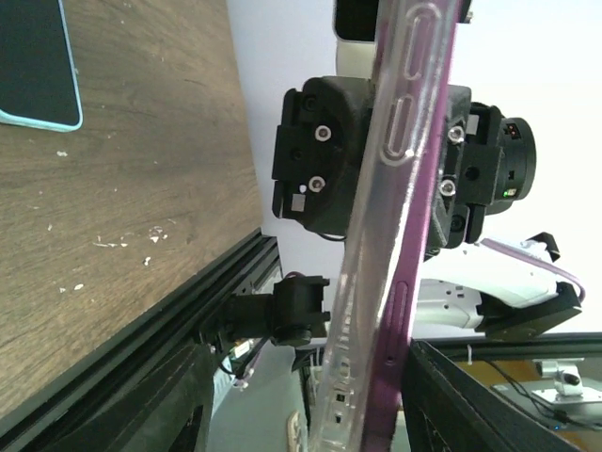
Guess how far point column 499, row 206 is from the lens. 267 mm.
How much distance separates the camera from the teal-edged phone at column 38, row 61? 258 mm.
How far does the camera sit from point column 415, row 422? 87 mm.
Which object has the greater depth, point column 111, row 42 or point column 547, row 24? Point column 547, row 24.
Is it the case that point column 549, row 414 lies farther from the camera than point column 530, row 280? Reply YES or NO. YES.
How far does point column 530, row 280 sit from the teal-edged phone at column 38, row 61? 459 mm.
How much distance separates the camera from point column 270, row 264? 755 mm.
